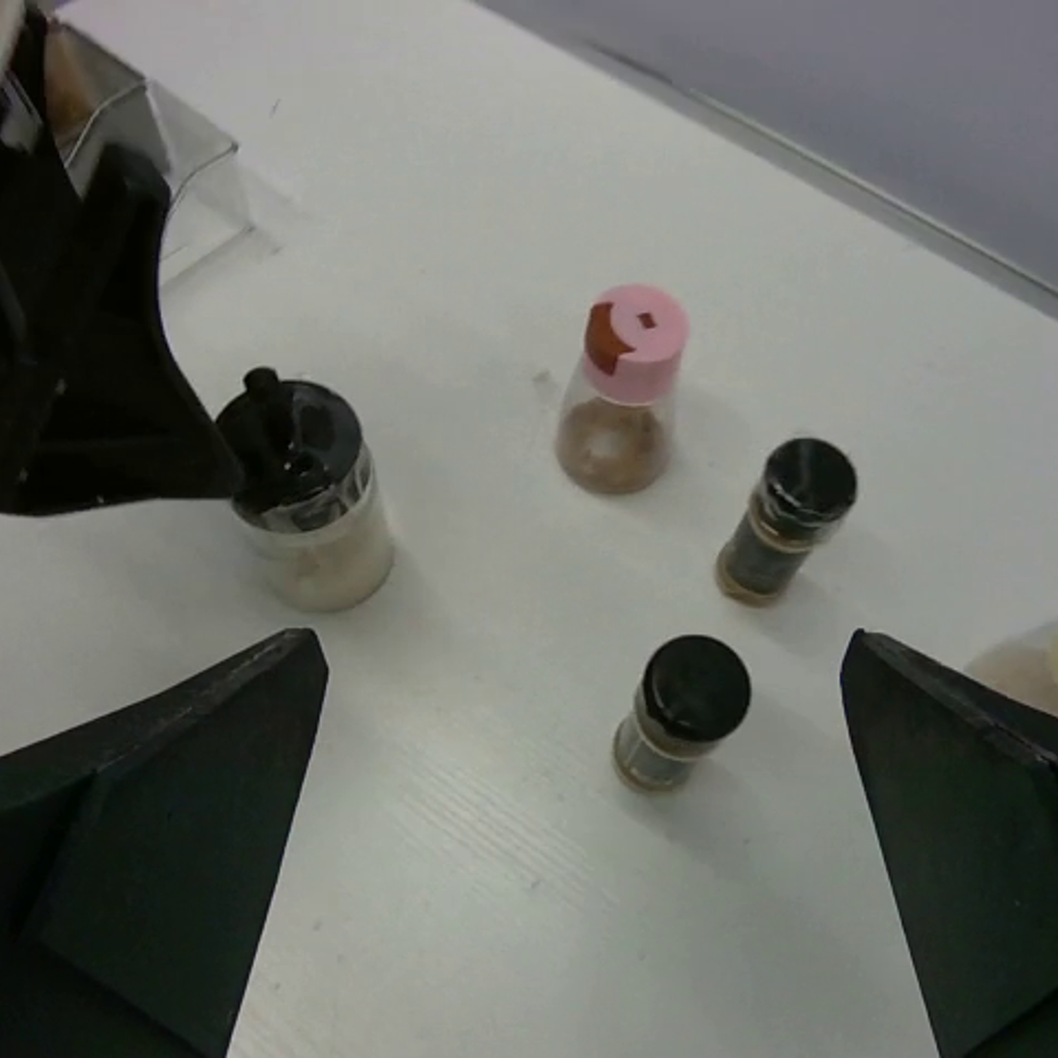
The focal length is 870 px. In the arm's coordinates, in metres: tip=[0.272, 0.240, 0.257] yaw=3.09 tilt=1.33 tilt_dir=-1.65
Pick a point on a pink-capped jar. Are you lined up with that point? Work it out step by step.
Pink-capped jar: pixel (620, 417)
Where the gripper would land, going straight down: (530, 844)
Gap right in the picture ≈ 0.037 m
Gap up in the picture ≈ 0.190 m
Picture right, in the arm's axes = (cos(yaw), sin(yaw)) = (cos(3.09), sin(3.09)) = (-0.999, 0.052)
Picture up, in the arm's axes = (-sin(yaw), cos(yaw)) = (-0.052, -0.999)
Move = gap right × picture right + gap up × picture up = 0.037 × (-0.999, 0.052) + 0.190 × (-0.052, -0.999) = (-0.047, -0.188) m
New position = tip + move = (0.272, 0.240) + (-0.047, -0.188) = (0.225, 0.052) m
Distance to move = √((-0.047)² + (-0.188)²) = 0.194 m
Lined up (within 0.02 m)? 0.194 ≥ 0.02, so no
